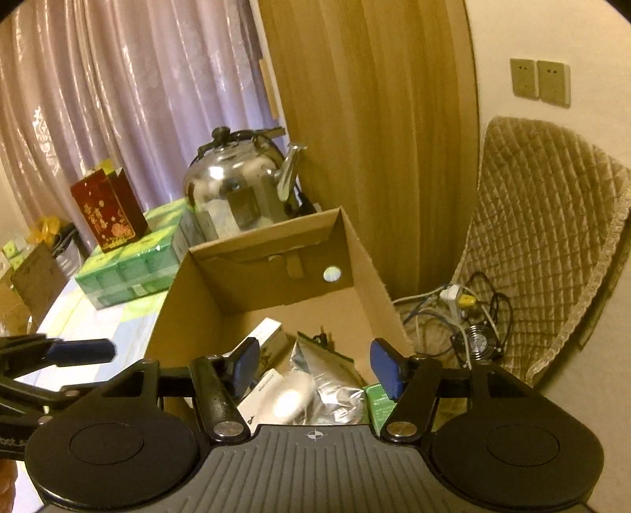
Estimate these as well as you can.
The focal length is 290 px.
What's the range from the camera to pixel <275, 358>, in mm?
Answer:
355 millimetres
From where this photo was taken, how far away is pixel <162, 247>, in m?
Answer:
0.479 metres
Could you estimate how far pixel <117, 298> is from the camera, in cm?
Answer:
52.1 centimetres
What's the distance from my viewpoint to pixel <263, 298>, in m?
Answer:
0.425 metres
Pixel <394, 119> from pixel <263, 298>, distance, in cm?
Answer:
50.4 centimetres
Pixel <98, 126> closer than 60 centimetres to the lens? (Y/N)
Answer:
N
